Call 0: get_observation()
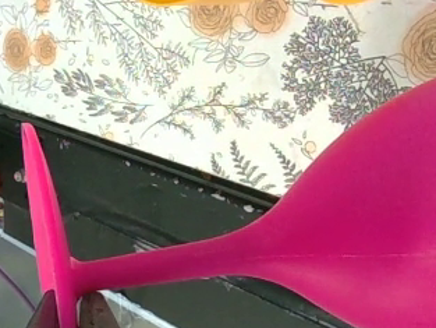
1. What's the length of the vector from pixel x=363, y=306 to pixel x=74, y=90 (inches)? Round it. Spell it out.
seventeen inches
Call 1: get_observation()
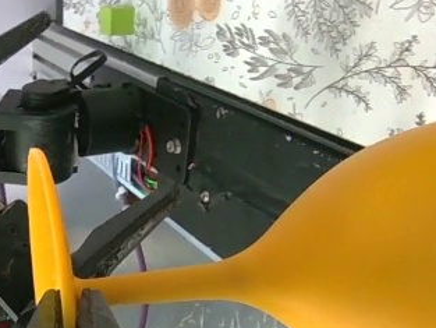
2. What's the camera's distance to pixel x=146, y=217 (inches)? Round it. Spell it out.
ten inches
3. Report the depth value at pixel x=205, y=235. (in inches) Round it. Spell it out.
twenty-one inches
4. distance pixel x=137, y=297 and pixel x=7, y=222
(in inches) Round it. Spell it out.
six inches
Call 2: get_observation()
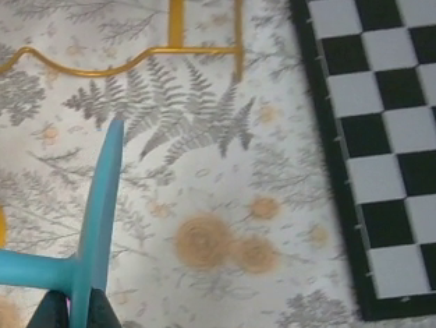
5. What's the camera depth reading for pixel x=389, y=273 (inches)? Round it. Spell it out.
eighteen inches
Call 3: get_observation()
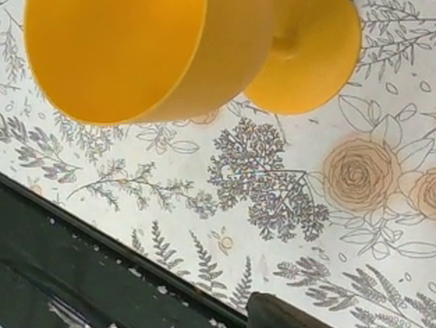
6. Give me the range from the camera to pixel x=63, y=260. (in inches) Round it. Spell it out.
eighteen inches
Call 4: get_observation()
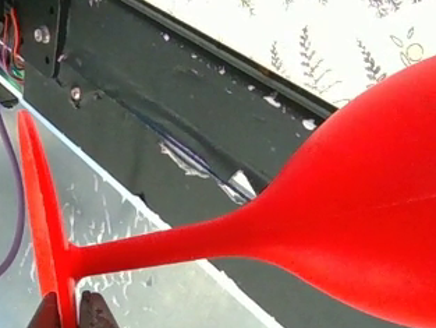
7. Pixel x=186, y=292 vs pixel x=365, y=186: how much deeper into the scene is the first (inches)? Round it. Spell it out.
eleven inches
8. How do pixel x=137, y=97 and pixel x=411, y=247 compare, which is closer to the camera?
pixel x=411, y=247
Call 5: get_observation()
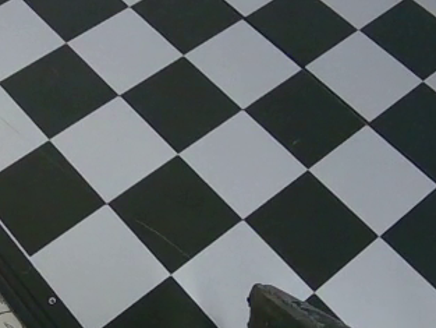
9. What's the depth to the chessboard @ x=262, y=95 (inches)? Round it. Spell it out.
ten inches
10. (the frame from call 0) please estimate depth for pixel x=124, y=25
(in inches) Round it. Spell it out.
nineteen inches
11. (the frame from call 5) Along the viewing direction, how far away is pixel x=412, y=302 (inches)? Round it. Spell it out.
nine inches
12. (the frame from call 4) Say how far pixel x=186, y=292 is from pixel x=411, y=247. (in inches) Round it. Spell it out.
twelve inches
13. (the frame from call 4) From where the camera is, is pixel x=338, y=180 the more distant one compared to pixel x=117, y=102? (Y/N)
N
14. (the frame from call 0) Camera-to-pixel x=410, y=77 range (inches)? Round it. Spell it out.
fifteen inches
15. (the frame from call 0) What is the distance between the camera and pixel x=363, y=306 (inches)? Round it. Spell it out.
five inches
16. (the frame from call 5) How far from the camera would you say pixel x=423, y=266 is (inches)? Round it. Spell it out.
nine inches
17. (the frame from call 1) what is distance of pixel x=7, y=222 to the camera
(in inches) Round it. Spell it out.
eleven inches
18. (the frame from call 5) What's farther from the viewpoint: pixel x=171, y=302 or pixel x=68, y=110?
pixel x=68, y=110
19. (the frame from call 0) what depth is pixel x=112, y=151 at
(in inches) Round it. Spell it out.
twenty inches
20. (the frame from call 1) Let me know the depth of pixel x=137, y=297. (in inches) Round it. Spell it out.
six inches
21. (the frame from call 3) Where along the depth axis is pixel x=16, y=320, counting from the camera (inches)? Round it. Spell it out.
nineteen inches
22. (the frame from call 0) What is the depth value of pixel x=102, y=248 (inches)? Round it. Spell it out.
twenty-one inches
